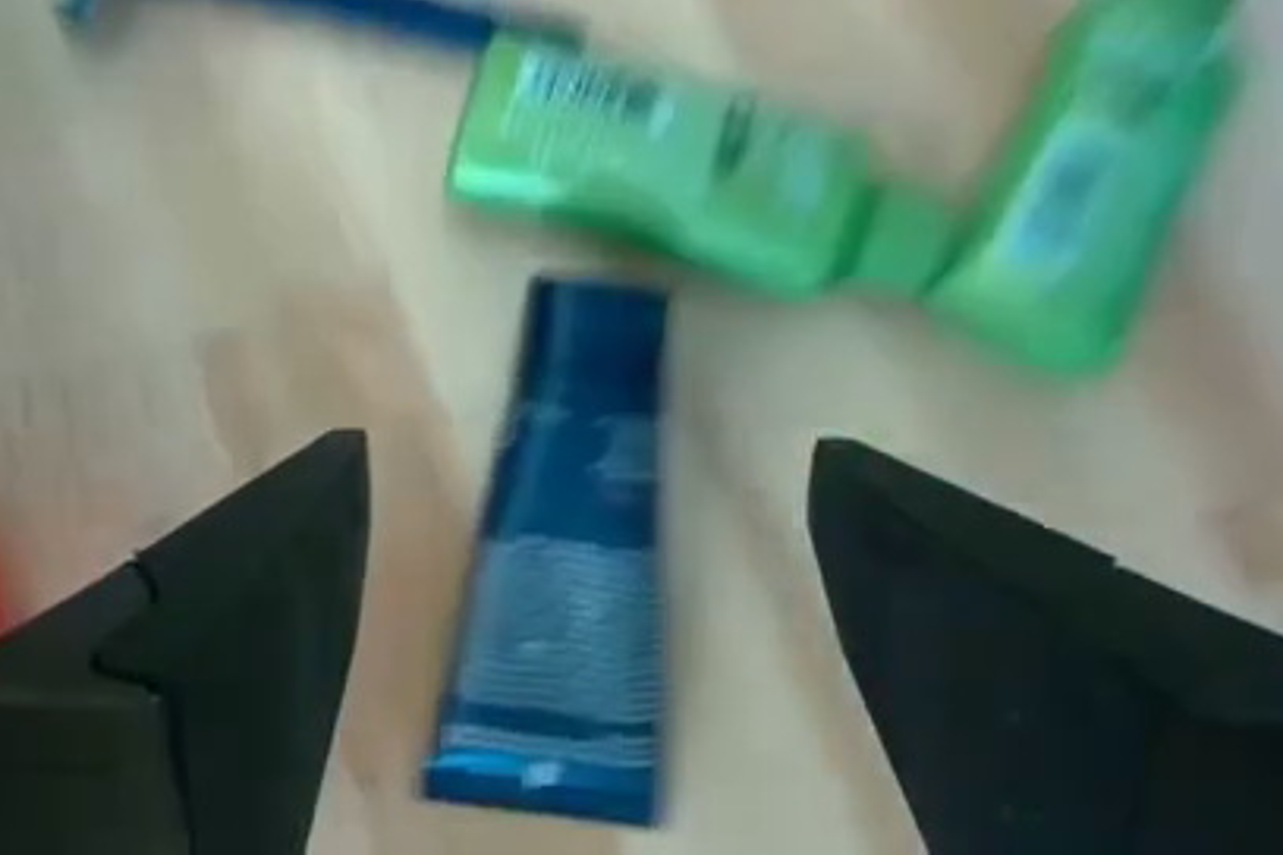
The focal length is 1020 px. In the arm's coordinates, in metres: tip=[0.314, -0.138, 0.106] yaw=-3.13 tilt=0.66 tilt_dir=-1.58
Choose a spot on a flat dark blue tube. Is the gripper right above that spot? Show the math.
Flat dark blue tube: at (558, 548)
Where the gripper would land: (549, 536)
Offset right in the image ≈ 0.002 m
Offset up in the image ≈ -0.002 m
Image right, in the arm's axes = (cos(yaw), sin(yaw)) = (cos(-3.13), sin(-3.13)) = (-1.000, -0.012)
Image up, in the arm's axes = (-sin(yaw), cos(yaw)) = (0.012, -1.000)
Move = offset right × image right + offset up × image up = 0.002 × (-1.000, -0.012) + (-0.002) × (0.012, -1.000) = (-0.002, 0.002) m
Target = tip + move = (0.314, -0.138) + (-0.002, 0.002) = (0.312, -0.136) m
Distance to move = √((-0.002)² + 0.002²) = 0.003 m
Lined up (within 0.02 m)? 0.003 < 0.02, so yes
